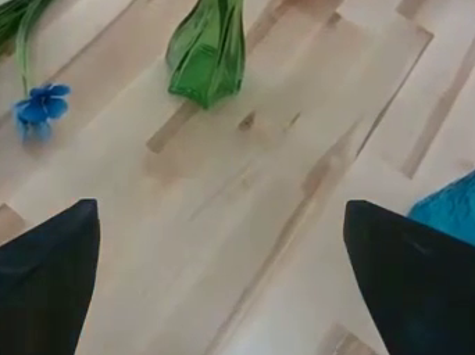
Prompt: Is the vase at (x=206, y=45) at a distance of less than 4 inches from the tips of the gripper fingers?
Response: nope

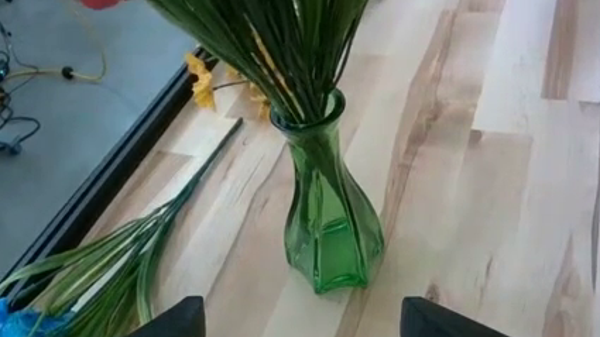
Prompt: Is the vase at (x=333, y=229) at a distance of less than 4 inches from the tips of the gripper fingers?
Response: nope

